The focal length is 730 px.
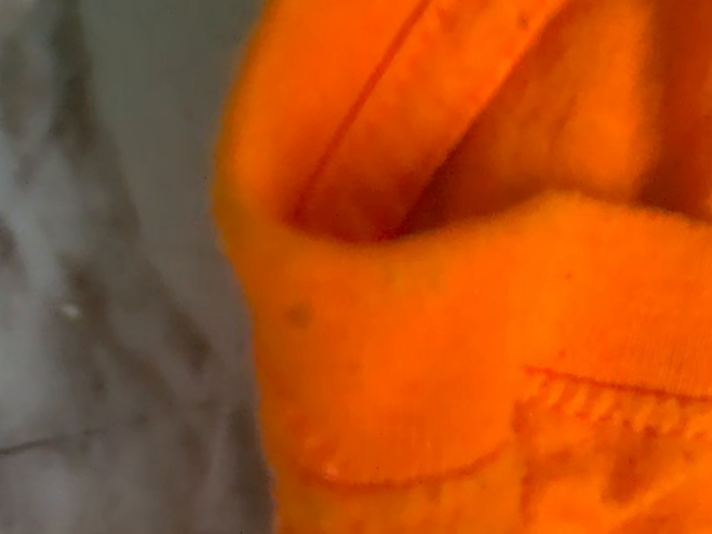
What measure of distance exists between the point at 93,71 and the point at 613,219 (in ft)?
0.168

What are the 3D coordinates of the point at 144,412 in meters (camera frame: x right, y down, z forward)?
(-0.021, 0.015, 0.080)

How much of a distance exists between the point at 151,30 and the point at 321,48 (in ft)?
0.051

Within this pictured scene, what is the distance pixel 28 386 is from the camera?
78mm

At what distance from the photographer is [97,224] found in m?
0.077

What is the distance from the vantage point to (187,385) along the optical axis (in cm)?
8.0

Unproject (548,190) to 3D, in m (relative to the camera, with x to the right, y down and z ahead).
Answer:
(0.019, -0.007, 0.072)

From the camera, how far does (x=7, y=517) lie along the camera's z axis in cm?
7.9

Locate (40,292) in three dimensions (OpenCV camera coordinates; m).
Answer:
(-0.029, 0.003, 0.077)

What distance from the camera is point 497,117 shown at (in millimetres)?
74

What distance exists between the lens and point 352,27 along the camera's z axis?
0.074 meters

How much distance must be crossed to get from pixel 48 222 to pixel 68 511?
0.091ft

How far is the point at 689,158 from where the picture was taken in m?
0.073

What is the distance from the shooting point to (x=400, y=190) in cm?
7.6

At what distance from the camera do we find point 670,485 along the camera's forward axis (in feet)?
0.256
